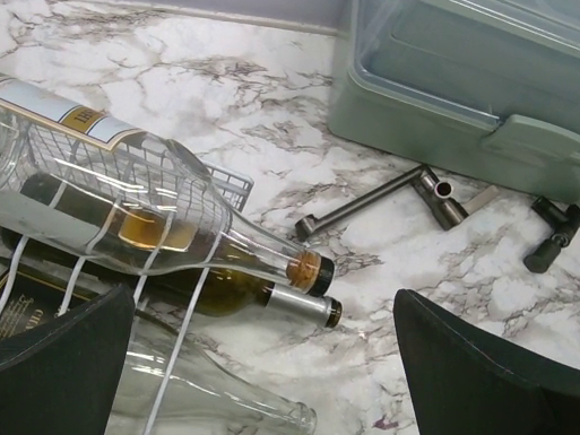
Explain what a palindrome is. A palindrome is a word or phrase that reads the same forwards and backwards.
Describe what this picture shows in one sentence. Glass bottles lie in and around a white wire rack on a marble-patterned surface, with metal and black fittings and a grey-green plastic container nearby, and two dark gripper fingers at the edges.
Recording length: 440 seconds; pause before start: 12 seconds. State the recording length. 440 seconds
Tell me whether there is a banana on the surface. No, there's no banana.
Check whether point (x=172, y=153) lies at a greater depth than the counter at (x=256, y=104). no
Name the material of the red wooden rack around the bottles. It's white wire, not red wood.
